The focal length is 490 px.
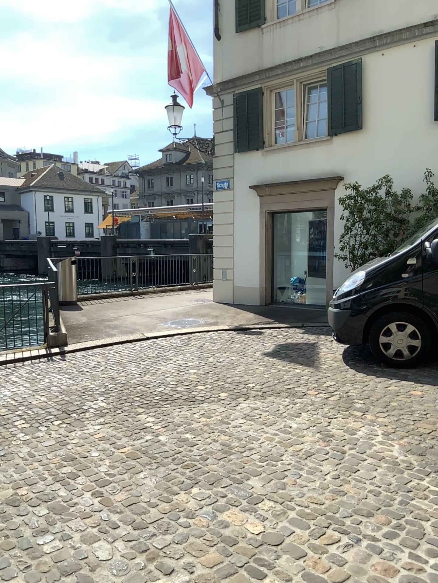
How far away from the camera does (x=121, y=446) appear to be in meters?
3.54

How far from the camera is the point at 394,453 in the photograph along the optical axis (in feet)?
10.8

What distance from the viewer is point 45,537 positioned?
246 cm

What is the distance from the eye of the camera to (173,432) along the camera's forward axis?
12.3 feet

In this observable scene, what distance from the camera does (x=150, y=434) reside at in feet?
12.2

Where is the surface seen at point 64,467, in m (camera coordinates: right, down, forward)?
(-1.04, 1.18, 3.24)

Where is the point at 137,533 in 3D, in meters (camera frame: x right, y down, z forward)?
(-0.42, 1.23, 2.46)

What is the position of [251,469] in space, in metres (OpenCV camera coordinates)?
(0.20, 1.15, 3.10)

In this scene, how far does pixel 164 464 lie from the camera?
127 inches

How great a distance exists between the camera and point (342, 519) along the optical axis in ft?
8.23

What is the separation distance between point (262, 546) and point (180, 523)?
1.51ft

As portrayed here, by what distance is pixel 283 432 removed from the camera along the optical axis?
12.1 ft

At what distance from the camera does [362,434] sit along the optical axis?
11.8ft

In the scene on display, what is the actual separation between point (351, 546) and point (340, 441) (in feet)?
4.08
